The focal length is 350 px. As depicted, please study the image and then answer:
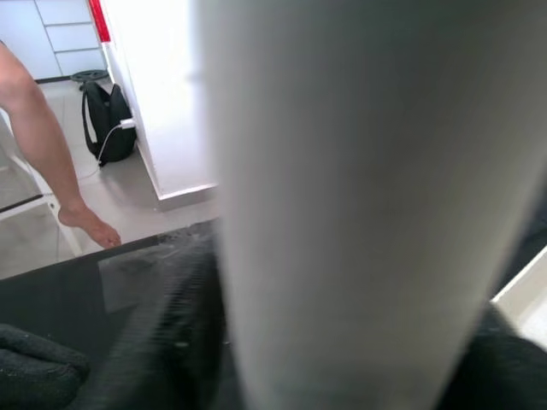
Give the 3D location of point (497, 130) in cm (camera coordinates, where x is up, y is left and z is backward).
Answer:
(1.0, -3.0, -4.7)

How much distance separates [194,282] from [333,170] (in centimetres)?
3.7

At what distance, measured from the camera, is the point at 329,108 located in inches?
1.81

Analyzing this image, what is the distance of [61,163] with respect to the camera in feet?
3.167

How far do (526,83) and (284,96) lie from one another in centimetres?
3.1

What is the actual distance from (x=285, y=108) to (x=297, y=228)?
19 millimetres

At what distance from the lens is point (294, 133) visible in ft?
0.161

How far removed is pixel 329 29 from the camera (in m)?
0.043

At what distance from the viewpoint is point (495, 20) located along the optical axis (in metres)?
0.040

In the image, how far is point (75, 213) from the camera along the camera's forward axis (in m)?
0.997

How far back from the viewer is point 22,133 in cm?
90.9

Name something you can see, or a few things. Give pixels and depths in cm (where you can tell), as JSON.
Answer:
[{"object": "leg", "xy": [359, 196], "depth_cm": 5.1}, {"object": "backpack", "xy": [116, 147]}]

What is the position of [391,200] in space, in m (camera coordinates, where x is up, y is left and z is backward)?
(0.001, -0.017, -0.050)

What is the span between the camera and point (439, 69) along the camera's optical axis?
42mm
